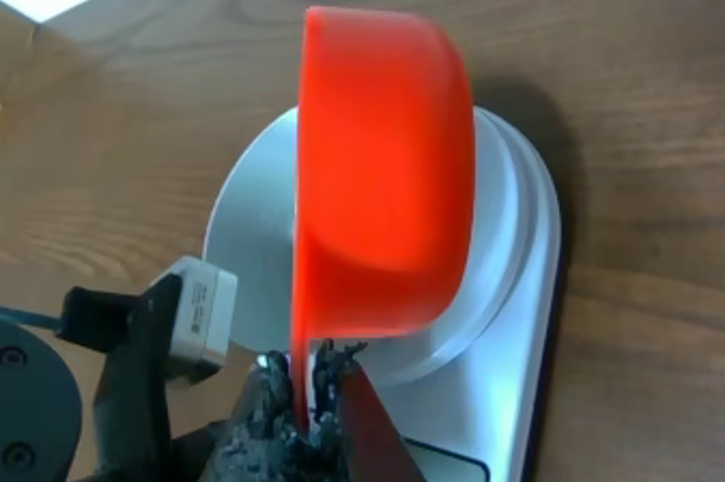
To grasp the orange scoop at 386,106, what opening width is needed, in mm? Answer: 24 millimeters
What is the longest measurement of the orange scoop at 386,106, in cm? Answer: 4.7 centimeters
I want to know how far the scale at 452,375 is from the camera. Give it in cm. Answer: 28.7 centimeters
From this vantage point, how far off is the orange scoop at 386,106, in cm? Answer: 9.4 centimeters
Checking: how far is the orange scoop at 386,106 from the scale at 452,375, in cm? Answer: 22.2 centimeters
